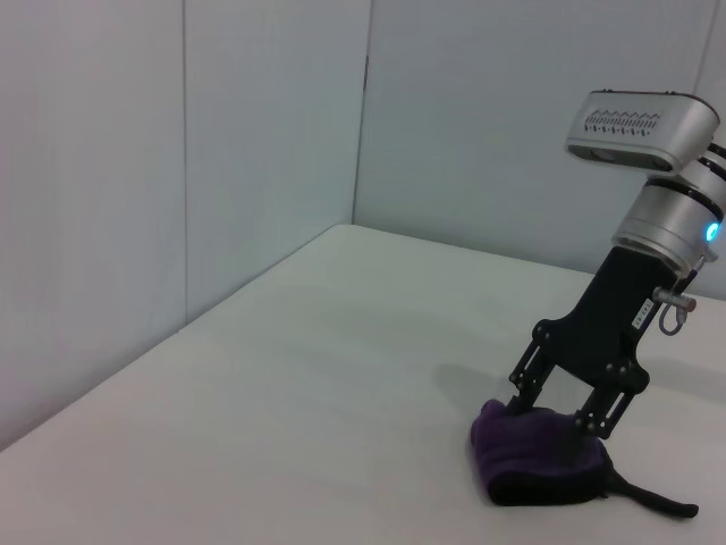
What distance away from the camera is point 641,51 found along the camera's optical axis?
0.82 metres

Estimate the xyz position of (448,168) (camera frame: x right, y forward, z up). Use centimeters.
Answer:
(12.6, 94.3, 14.6)

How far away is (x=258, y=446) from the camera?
0.51 meters

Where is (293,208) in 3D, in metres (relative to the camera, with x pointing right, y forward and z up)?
(-0.076, 0.830, 0.081)

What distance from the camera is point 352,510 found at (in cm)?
45.8

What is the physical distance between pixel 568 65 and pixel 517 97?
0.07m

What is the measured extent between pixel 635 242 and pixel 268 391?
1.009 feet

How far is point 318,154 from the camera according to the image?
0.86m

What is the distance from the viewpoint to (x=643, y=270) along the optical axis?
18.43 inches

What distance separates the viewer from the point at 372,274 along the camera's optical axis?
832 millimetres

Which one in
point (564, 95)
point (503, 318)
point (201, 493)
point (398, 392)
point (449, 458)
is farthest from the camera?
point (564, 95)

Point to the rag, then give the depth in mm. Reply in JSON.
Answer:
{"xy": [538, 460], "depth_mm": 487}

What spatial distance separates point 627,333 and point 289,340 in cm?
31.5

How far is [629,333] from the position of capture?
1.529 ft

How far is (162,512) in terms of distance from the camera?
0.44m

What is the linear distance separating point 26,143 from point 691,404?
22.73 inches

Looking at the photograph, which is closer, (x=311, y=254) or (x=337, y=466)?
(x=337, y=466)

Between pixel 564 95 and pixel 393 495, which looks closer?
pixel 393 495
